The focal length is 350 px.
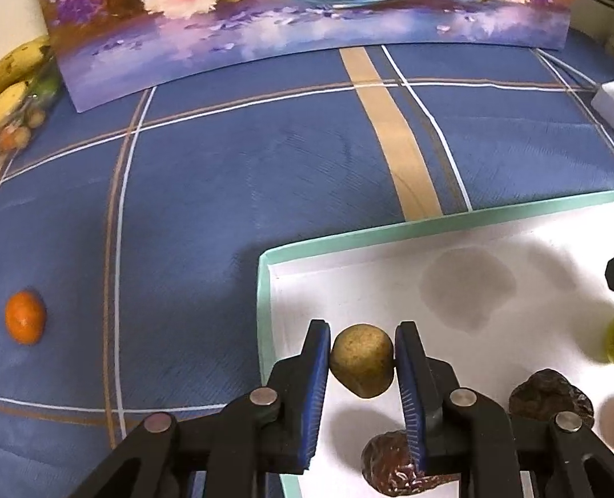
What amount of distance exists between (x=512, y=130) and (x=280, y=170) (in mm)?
190

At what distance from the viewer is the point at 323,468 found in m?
0.150

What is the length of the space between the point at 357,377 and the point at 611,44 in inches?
25.48

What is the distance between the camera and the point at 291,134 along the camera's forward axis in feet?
0.815

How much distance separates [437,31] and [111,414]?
428mm

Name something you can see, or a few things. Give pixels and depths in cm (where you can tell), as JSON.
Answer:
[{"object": "small tan fruit", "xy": [362, 358], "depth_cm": 10.7}, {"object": "loose tangerine", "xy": [24, 317]}]

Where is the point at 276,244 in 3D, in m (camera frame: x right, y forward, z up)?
(-0.018, 0.209, 0.003)

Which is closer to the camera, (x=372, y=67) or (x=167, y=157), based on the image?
(x=167, y=157)

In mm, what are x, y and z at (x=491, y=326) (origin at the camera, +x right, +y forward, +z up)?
(102, 174, -45)

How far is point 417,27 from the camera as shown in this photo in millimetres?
290

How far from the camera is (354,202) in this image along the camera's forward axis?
0.216 metres

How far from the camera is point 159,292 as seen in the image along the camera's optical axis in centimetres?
20.2

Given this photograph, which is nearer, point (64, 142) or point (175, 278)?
point (175, 278)

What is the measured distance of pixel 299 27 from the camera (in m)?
0.284

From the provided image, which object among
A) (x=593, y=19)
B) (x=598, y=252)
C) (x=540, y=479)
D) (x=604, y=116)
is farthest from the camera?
(x=593, y=19)

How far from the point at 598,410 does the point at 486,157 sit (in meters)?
0.193

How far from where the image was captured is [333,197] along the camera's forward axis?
0.219m

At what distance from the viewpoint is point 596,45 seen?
1.072ft
